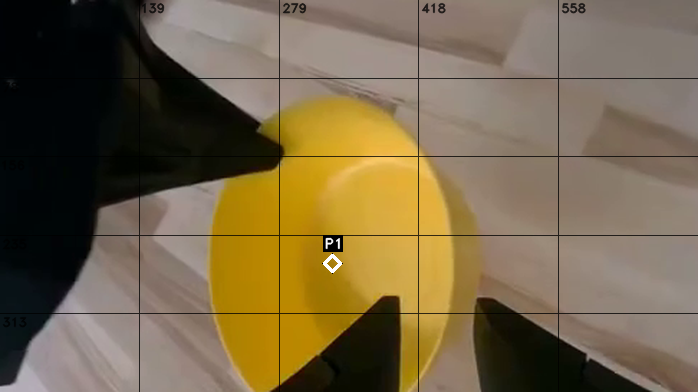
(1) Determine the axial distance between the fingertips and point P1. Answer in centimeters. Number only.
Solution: 10.0
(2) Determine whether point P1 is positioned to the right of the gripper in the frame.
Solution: no
